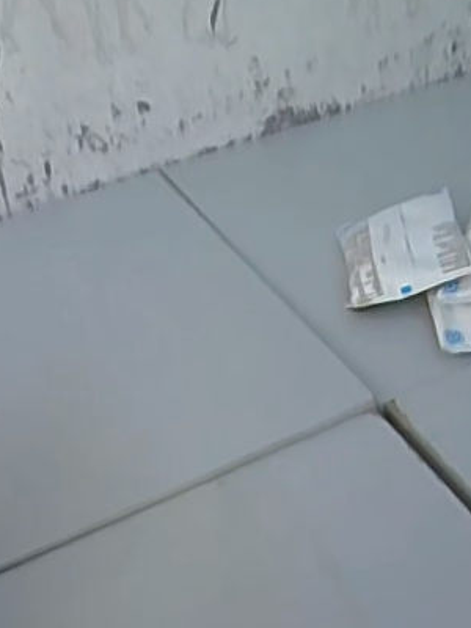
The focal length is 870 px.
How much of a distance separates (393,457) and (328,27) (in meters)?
0.52

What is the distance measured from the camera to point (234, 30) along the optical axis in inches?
33.20

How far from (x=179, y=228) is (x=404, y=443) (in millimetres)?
359

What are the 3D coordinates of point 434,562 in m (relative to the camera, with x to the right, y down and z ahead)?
(0.111, 0.138, 0.469)

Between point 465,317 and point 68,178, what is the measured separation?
16.22 inches

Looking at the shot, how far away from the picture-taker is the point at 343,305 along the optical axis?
0.67 meters

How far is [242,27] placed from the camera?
2.770ft

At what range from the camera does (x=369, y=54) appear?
92.0 centimetres

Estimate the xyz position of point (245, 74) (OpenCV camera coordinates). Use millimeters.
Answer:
(12, -230, 870)

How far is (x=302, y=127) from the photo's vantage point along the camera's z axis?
92.9cm

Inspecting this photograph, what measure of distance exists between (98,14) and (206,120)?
5.58 inches

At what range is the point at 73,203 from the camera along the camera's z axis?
85.8 centimetres

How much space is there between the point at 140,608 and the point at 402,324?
291 mm

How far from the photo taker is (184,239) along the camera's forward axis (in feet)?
2.61

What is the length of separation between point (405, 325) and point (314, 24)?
37.7 centimetres

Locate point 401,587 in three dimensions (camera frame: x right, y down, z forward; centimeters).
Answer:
(9.0, 15.0, 46.1)

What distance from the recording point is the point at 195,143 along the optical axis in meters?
0.89

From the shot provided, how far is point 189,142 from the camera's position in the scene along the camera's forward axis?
0.88 metres
